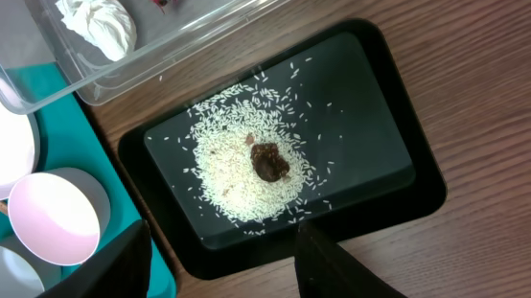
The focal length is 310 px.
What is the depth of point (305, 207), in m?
0.34
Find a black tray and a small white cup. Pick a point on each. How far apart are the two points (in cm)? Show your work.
Black tray: pixel (382, 191), depth ~ 31.4 cm
Small white cup: pixel (58, 206), depth ~ 39.0 cm
Difference in the image plane ~ 37.0 cm
Depth difference = 39.0 - 31.4 = 7.6 cm
Distance = sqrt(difference in the image plane**2 + depth difference**2) = sqrt(37.0**2 + 7.6**2) = 37.8 cm
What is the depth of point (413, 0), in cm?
26.7
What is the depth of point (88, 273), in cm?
6.2
